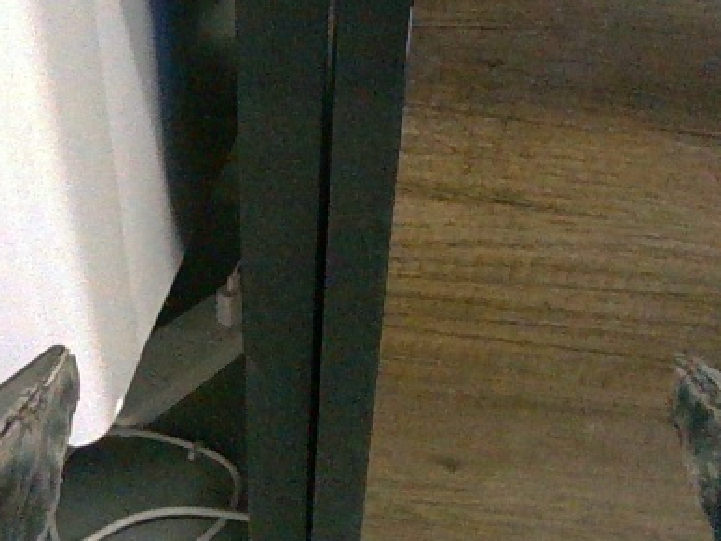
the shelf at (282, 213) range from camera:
35.1 centimeters
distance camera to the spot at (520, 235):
36.9 centimeters
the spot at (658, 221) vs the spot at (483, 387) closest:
The spot at (658, 221)
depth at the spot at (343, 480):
48.6 centimeters
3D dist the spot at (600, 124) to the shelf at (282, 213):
15.0 centimeters
